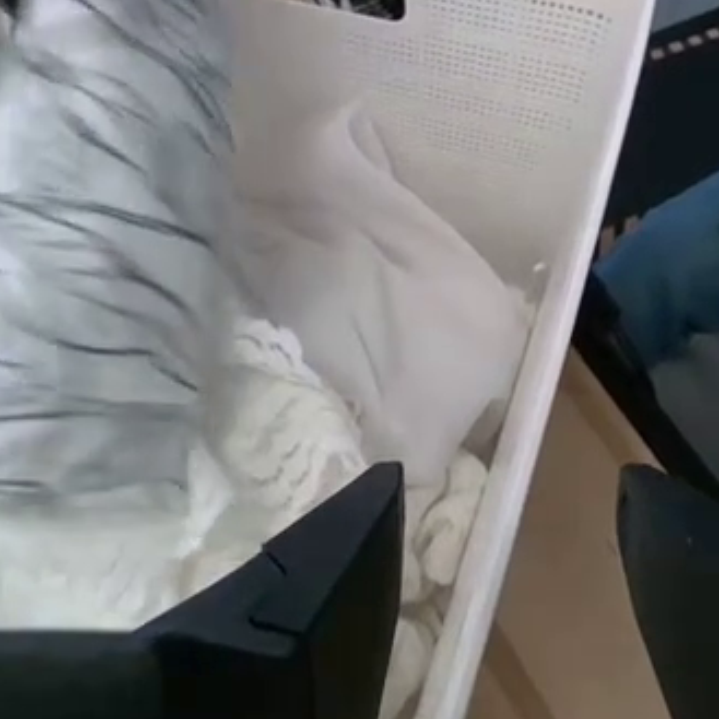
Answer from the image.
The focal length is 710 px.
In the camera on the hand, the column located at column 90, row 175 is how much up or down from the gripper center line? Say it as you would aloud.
four centimetres up
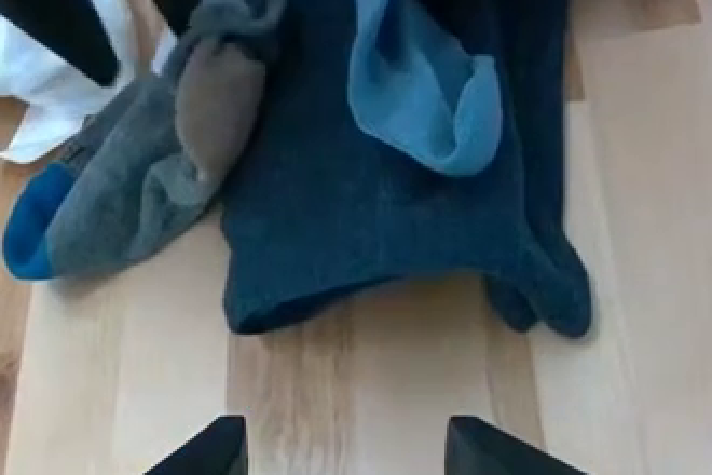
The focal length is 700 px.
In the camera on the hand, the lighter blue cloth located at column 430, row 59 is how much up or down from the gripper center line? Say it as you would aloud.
six centimetres up
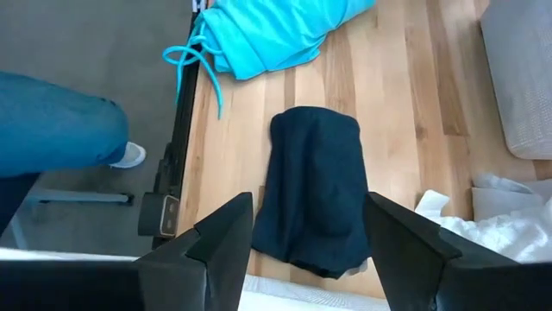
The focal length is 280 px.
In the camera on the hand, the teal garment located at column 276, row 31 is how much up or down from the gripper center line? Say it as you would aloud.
eight centimetres up
